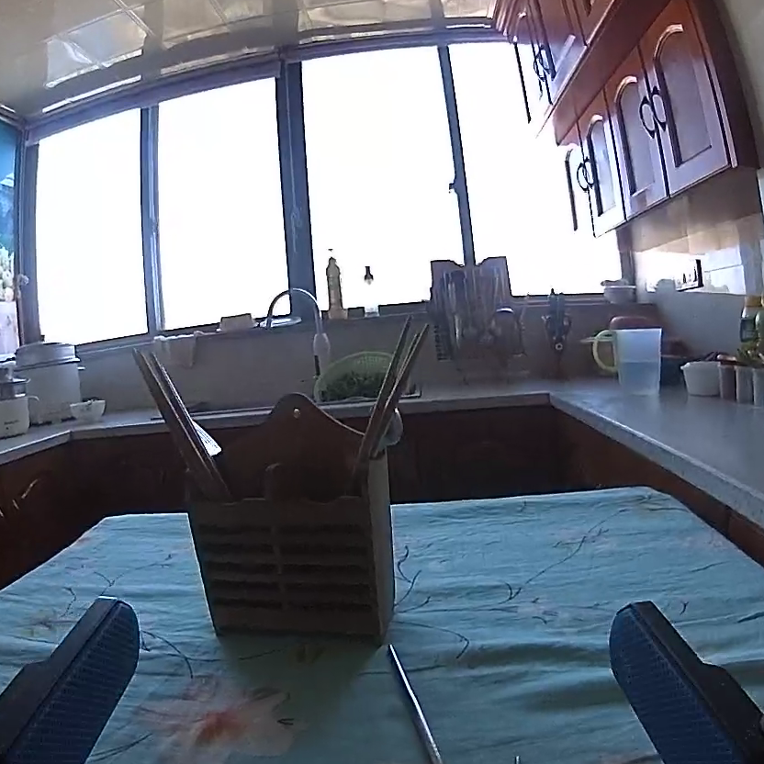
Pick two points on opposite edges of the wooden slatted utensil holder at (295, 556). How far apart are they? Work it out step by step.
Real size ≈ 19.1 cm
Edge pixels: (290, 395), (290, 633)
Size in pixels = 633 − 395 = 238 px
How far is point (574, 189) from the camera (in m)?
1.815
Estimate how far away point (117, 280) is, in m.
2.244
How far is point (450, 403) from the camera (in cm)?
147.8
